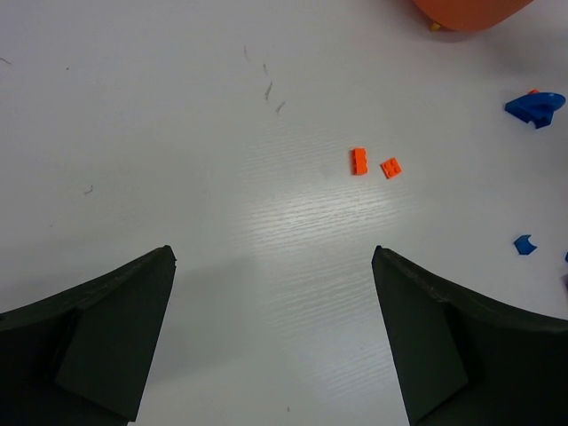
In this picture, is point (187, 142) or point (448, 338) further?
point (187, 142)

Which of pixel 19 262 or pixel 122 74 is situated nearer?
pixel 19 262

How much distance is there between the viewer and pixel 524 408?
0.060 metres

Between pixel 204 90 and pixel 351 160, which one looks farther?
pixel 351 160

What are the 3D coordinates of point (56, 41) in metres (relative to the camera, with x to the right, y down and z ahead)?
(-0.180, -0.134, 0.268)

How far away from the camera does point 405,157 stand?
1.113 ft

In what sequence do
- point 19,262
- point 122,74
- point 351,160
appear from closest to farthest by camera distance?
point 19,262
point 122,74
point 351,160

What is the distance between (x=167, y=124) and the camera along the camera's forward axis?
0.285 m

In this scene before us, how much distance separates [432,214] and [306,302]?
153mm

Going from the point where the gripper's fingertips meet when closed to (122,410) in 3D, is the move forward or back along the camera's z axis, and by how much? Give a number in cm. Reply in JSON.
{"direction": "back", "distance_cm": 4.5}

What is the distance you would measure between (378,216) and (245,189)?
127mm

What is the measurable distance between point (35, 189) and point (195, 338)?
6.50 inches

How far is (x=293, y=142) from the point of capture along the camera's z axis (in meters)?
0.311

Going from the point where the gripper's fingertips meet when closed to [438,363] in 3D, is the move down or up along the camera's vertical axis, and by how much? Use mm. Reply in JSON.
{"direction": "down", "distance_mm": 19}

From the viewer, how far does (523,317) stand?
74 mm

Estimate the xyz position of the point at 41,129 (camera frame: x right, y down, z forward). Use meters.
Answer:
(-0.186, -0.064, 0.261)

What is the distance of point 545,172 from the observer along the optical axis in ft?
1.257

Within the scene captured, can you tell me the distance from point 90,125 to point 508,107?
40.9 centimetres

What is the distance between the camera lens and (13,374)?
0.063 meters

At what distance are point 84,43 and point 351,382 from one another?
0.360m

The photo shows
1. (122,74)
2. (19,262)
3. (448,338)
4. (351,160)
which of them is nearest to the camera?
(448,338)

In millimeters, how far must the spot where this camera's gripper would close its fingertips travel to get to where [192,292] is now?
154

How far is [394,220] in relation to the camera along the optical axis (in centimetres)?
33.0

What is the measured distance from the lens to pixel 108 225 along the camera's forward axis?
0.876ft

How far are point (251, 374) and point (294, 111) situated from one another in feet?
0.754

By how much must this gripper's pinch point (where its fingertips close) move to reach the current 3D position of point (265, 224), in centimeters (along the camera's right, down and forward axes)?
(-1.2, -0.9, 15.0)

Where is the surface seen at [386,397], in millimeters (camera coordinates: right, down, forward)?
(90, 167, 313)
